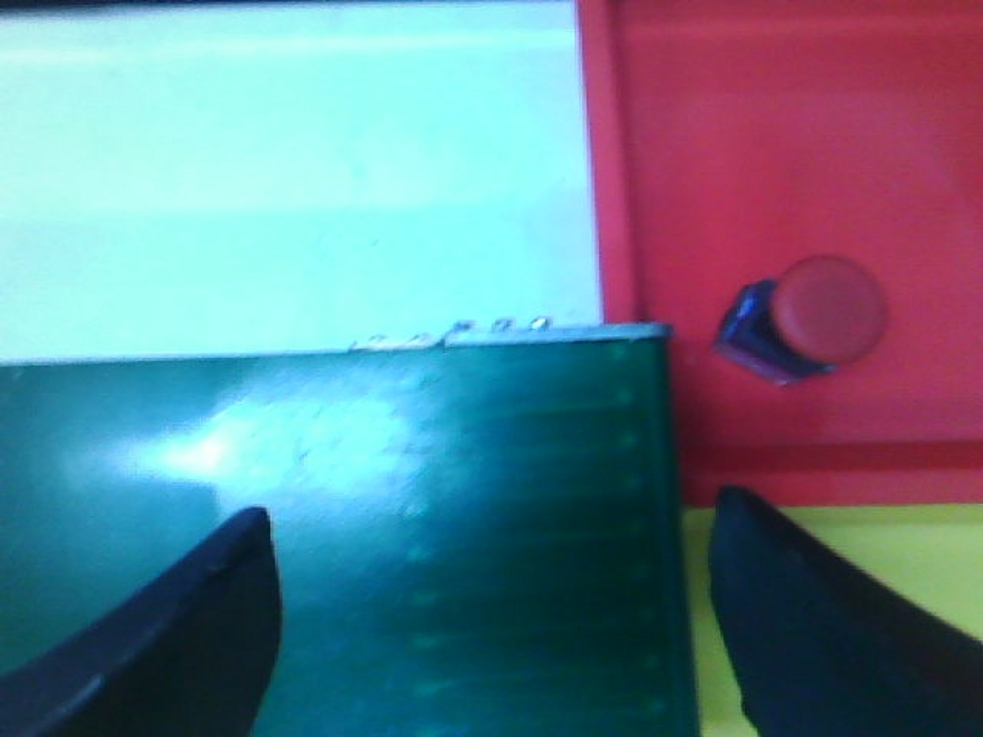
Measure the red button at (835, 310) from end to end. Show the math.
Physical size ≈ 3.7 cm
Edges: (771, 310), (887, 310)
Apparent size = 887 − 771 = 116 px
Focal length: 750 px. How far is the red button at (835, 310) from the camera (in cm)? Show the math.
Depth = focal length × physical size ÷ apparent size = 750 × 3.7 ÷ 116 = 23.9 cm
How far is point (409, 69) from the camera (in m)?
0.35
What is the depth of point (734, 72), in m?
0.35
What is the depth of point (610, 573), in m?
0.25
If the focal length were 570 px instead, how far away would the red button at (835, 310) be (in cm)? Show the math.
Depth = focal length × physical size ÷ apparent size = 570 × 3.7 ÷ 116 = 18.2 cm
